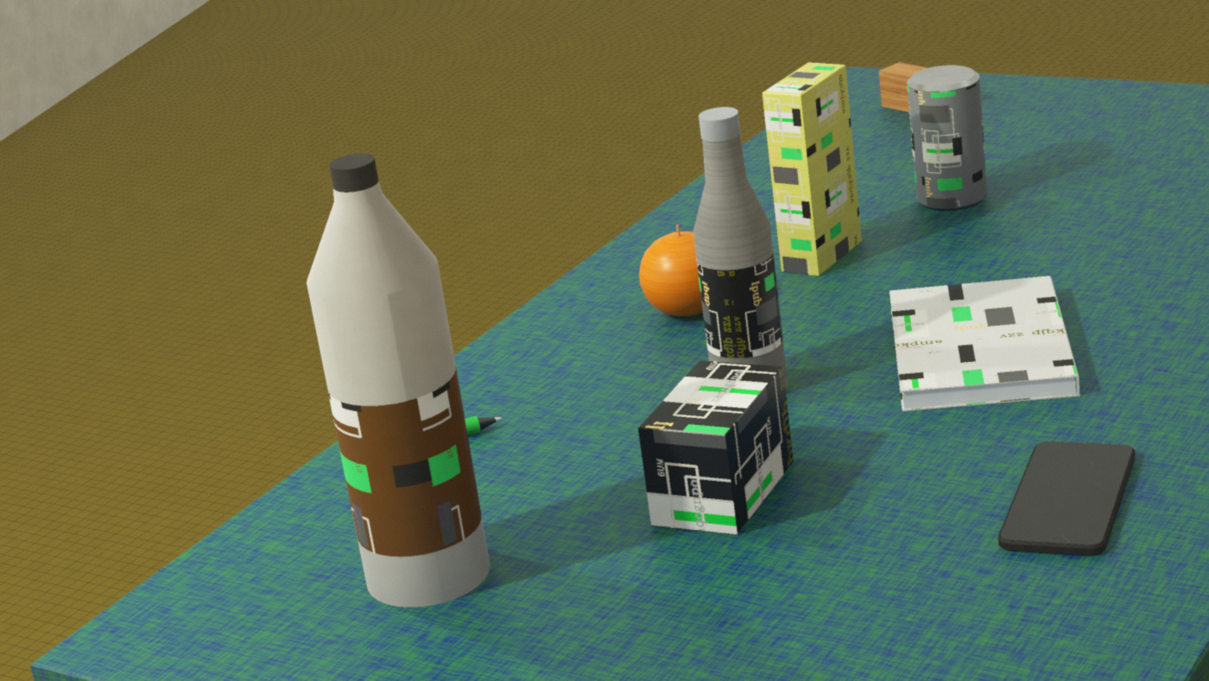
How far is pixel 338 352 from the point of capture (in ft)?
4.945

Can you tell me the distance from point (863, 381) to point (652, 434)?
0.270 m

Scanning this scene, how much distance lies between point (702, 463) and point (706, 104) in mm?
3066

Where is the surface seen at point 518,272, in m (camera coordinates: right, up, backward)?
(-0.147, 0.116, -3.903)

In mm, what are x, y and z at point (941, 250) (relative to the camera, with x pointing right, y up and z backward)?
(300, 80, -2034)

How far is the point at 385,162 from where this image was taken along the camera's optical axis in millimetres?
4538

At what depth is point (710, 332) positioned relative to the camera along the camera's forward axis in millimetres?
1791

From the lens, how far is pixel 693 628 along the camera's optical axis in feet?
4.926

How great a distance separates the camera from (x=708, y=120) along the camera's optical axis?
172.3 cm

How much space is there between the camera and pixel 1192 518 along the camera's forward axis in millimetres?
1547

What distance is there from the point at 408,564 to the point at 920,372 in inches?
17.76

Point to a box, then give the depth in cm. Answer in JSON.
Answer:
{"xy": [813, 168], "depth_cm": 198.3}

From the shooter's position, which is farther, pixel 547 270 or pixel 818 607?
pixel 547 270

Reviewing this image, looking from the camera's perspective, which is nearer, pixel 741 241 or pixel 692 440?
pixel 692 440

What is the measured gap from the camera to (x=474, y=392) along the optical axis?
188.7 cm

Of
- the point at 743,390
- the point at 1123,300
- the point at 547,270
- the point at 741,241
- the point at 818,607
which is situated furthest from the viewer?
the point at 547,270

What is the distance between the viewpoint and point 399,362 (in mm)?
1503

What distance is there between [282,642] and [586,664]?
0.221m
